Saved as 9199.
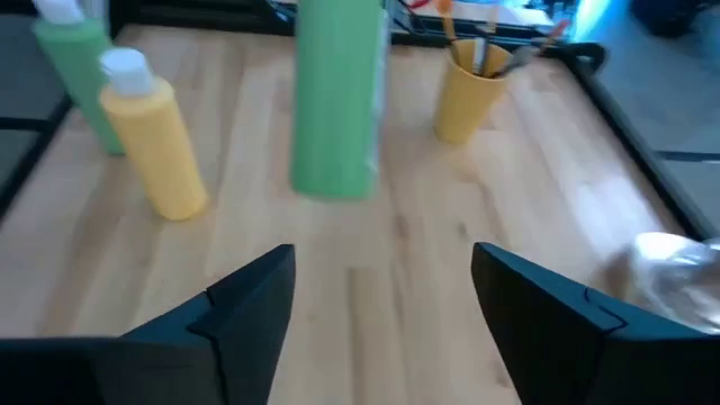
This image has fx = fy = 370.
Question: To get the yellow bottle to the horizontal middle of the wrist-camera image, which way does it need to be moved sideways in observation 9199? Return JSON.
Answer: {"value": "right"}

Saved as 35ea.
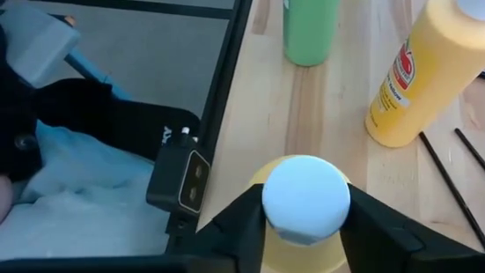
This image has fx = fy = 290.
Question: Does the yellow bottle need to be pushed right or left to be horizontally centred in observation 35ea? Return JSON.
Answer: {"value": "left"}

